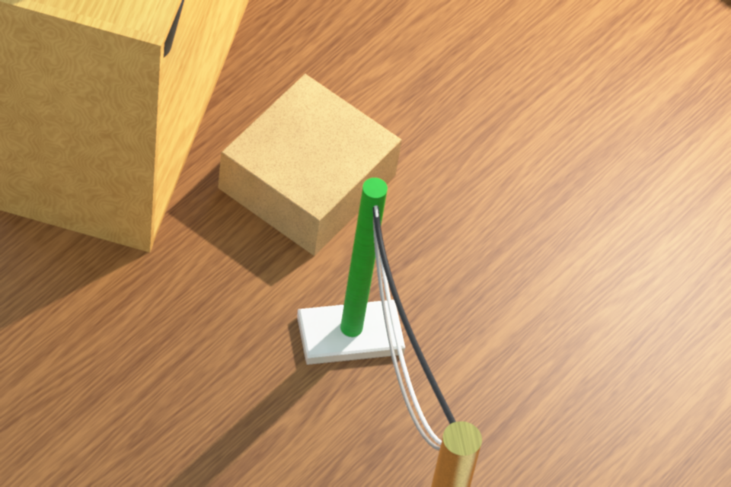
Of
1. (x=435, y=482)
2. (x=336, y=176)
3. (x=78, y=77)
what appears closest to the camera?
(x=435, y=482)

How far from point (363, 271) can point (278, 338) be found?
141mm

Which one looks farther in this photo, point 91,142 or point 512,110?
point 512,110

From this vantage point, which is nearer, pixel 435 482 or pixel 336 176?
pixel 435 482

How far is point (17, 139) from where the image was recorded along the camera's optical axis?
244.5 cm

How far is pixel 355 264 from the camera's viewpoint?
2.391 meters

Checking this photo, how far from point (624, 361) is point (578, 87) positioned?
31.7cm

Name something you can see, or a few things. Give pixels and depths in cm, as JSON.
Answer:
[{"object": "box", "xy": [308, 163], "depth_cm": 253.6}]

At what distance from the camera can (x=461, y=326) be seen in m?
2.520

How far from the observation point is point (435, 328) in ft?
8.255

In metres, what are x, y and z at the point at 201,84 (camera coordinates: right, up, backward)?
(-0.159, 0.154, -2.638)

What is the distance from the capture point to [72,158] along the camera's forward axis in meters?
2.446

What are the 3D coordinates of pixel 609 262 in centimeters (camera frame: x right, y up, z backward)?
(23.1, -1.8, -257.6)

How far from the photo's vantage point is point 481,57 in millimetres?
2702

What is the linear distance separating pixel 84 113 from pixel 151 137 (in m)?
0.061

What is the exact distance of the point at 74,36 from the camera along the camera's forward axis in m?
2.302

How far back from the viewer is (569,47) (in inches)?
107.07

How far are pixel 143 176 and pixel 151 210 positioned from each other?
0.164ft
